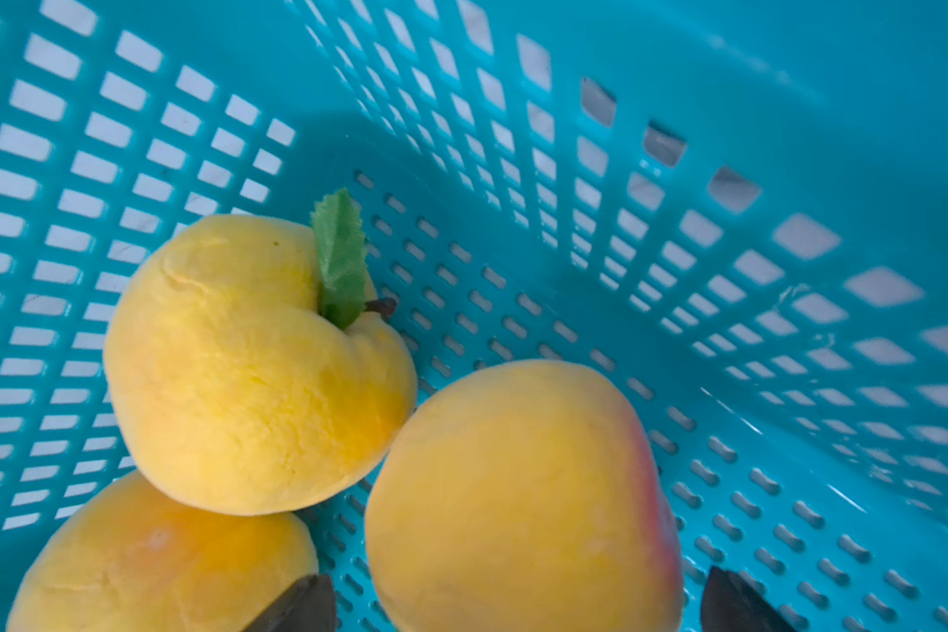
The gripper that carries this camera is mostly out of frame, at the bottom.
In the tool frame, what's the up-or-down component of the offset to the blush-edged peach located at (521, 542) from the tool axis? up 0.018 m
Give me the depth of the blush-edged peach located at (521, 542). 0.086 m
